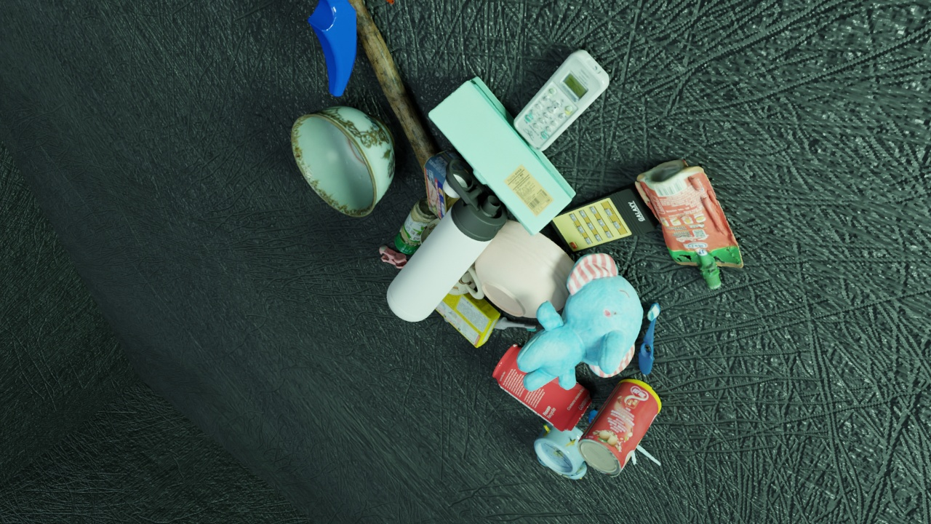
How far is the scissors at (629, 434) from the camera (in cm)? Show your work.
Edge pixels: (590, 412), (660, 412)
Physical size parallel to the image plane ~ 10.7 cm
Size in pixels = 660 - 590 = 70 px
Focal length ~ 670 px
Distance from the camera = focal length * physical size / size in pixels = 670 * 10.7 / 70 = 102.4 cm
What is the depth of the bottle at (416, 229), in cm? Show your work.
Edge pixels: (427, 203), (396, 250)
Physical size parallel to the image plane ~ 8.4 cm
Size in pixels = sqrt((427 - 396)**2 + (250 - 203)**2) = 56 px
Distance from the camera = focal length * physical size / size in pixels = 670 * 8.4 / 56 = 100.5 cm
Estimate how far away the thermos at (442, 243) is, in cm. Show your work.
Edge pixels: (474, 177), (404, 320)
Physical size parallel to the image plane ~ 20.4 cm
Size in pixels = sqrt((474 - 404)**2 + (320 - 177)**2) = 159 px
Distance from the camera = focal length * physical size / size in pixels = 670 * 20.4 / 159 = 86.0 cm
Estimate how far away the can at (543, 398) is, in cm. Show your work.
Edge pixels: (500, 359), (582, 416)
Physical size parallel to the image plane ~ 15.3 cm
Size in pixels = sqrt((582 - 500)**2 + (416 - 359)**2) = 100 px
Distance from the camera = focal length * physical size / size in pixels = 670 * 15.3 / 100 = 102.5 cm
